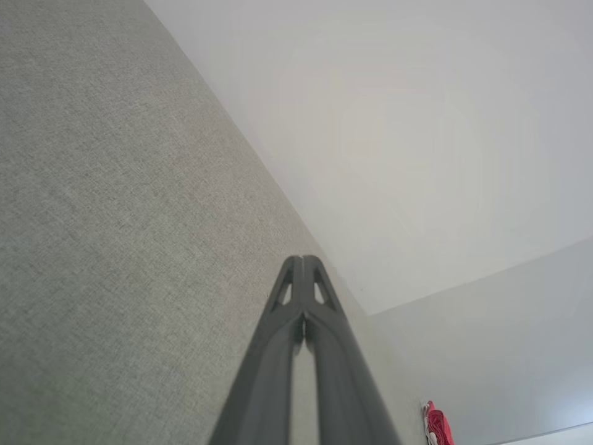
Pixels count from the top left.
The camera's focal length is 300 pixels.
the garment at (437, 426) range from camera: 22.4 in.
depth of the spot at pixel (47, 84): 8.0 in.
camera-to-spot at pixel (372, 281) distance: 30.4 in.
